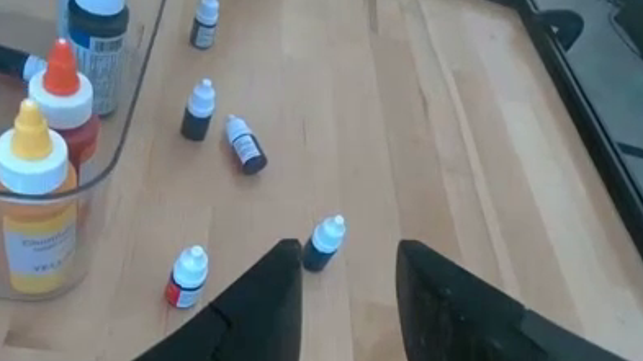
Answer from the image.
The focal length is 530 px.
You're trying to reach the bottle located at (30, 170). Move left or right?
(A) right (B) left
B
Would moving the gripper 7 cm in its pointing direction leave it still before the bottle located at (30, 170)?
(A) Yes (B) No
A
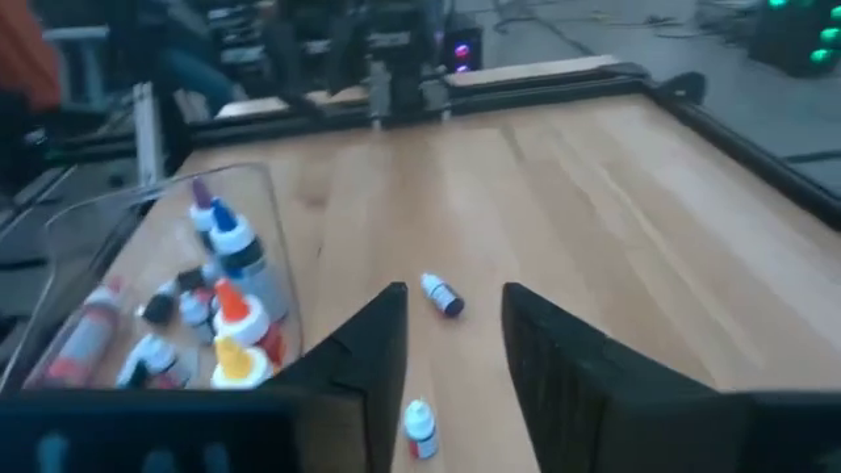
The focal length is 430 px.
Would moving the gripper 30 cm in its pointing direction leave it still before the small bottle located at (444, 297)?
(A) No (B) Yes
A
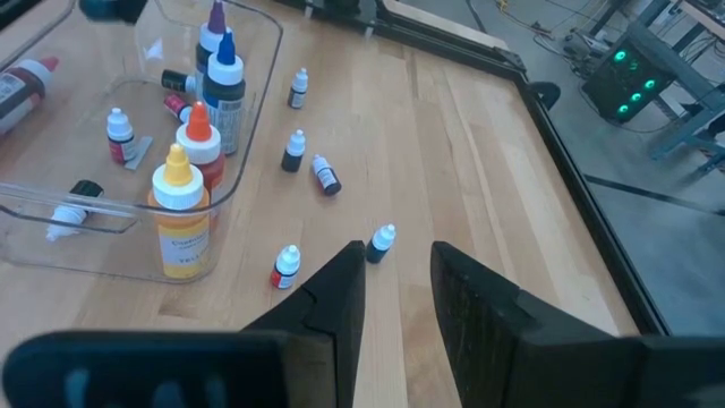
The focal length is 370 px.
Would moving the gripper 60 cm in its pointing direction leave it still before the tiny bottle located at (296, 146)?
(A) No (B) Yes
A
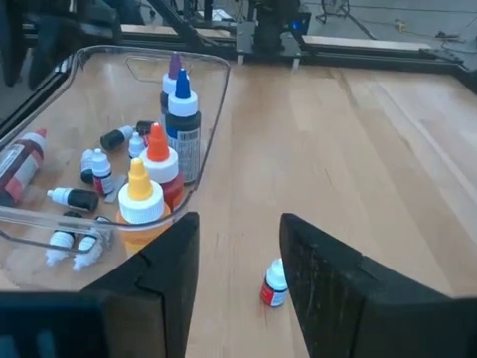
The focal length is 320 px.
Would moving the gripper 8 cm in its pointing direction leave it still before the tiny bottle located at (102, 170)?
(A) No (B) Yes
B
